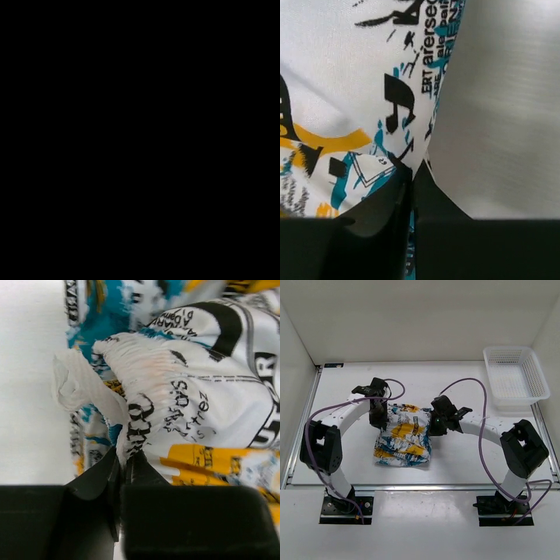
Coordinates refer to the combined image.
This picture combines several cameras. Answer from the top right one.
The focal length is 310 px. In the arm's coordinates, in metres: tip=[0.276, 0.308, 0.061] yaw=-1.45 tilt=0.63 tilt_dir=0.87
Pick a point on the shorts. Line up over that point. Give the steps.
Shorts: pixel (334, 79)
Where the gripper would land: (449, 131)
Gap right in the image ≈ -0.032 m
Gap up in the image ≈ 0.042 m
Image right, in the arm's axes = (cos(yaw), sin(yaw)) = (cos(-1.45), sin(-1.45)) = (0.121, -0.993)
Image up, in the arm's axes = (-sin(yaw), cos(yaw)) = (0.993, 0.121)
Move = gap right × image right + gap up × image up = -0.032 × (0.121, -0.993) + 0.042 × (0.993, 0.121) = (0.038, 0.037) m
Target = tip + move = (0.276, 0.308) + (0.038, 0.037) = (0.314, 0.345) m
Distance to move = √(0.038² + 0.037²) = 0.053 m
Lined up before the move (within 0.02 m)? 0.053 ≥ 0.02, so no
